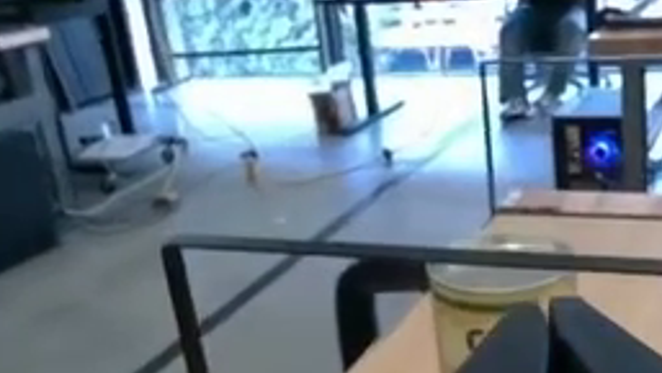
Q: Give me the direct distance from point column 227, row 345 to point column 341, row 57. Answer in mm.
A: Roughly 2505mm in a straight line.
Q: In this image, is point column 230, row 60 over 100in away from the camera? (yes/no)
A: yes
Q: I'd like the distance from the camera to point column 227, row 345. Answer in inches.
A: I'd estimate 96.4in.
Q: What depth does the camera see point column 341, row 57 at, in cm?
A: Maybe 464.1cm.
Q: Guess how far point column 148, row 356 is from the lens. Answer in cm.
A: 247.3cm or so.
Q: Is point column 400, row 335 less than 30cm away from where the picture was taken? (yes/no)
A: no
